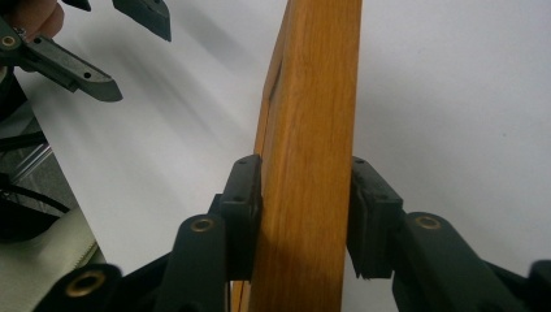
Q: Tell me the distance from the viewpoint to the surface at (222, 280). In mm, please. Leave out the unit.
A: 50
Q: How far off is the surface at (143, 180) from whoever took this picture, in mm? Leave out the unit.
A: 224
Q: Work out how far the surface at (100, 87) is from the camera's viewpoint. In mm, please. Leave out the unit.
A: 143
Q: What is the distance between the camera and the surface at (545, 150), in mm? Leave out the unit.
A: 156
Q: Camera distance of the surface at (177, 108), in mm? Leave out the unit.
A: 234
Q: Estimate the distance that separates the surface at (143, 180) and the surface at (152, 135). In mm, please. Leave out the unit.
A: 37
Q: Now find how far the surface at (177, 108) is from the surface at (222, 280). In mm, please. Leave out the unit.
A: 206
